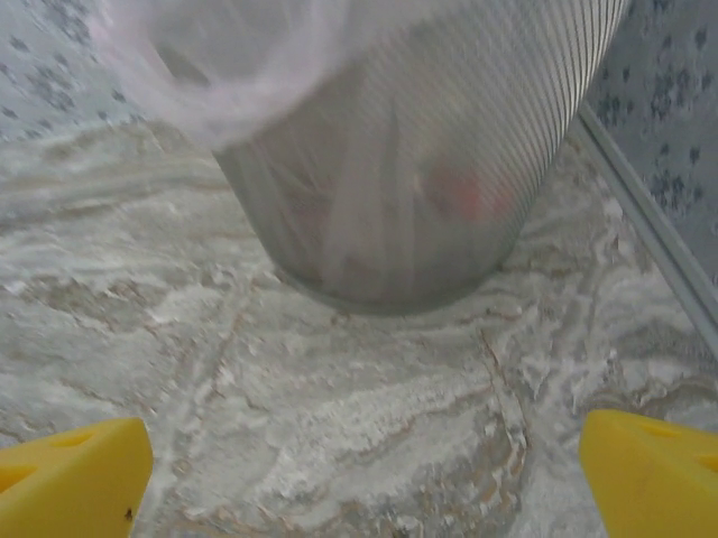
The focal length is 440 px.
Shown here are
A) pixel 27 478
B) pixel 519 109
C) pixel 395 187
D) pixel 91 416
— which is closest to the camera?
pixel 27 478

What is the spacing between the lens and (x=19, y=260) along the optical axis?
36.3cm

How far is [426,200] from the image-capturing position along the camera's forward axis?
200 millimetres

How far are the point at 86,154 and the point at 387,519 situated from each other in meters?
0.430

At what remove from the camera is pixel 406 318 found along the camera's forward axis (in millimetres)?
307

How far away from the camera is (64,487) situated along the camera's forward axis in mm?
68

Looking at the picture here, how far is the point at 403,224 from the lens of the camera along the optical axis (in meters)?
0.216

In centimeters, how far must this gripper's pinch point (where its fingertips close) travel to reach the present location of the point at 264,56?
10.2

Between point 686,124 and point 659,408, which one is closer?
point 659,408

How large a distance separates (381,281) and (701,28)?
1.039 feet

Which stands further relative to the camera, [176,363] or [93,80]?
[93,80]

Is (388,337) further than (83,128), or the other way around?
(83,128)

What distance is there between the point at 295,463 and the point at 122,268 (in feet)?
0.697

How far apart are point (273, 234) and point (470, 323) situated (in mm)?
146

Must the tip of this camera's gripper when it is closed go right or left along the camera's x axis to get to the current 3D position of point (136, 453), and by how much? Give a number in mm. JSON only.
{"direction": "left", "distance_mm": 47}

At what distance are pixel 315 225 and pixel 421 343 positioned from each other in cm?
12.0

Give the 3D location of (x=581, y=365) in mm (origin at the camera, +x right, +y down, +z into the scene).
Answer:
(142, 62, 279)

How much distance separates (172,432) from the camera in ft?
0.904

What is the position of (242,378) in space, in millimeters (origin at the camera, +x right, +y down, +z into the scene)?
(-79, 73, 292)

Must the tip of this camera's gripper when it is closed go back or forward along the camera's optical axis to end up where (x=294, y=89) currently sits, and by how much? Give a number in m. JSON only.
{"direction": "forward", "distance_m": 0.035}

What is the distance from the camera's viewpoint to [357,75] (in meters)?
0.128

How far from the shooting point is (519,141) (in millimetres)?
185

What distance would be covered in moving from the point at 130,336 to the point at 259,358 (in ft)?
0.328

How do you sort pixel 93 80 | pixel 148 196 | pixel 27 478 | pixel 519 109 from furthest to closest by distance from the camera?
1. pixel 93 80
2. pixel 148 196
3. pixel 519 109
4. pixel 27 478

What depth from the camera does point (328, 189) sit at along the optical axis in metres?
0.192

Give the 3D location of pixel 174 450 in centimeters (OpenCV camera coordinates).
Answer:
(-11.5, 11.2, 26.9)

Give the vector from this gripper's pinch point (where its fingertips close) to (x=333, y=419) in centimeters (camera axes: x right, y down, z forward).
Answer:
(-1.8, 5.8, 17.9)
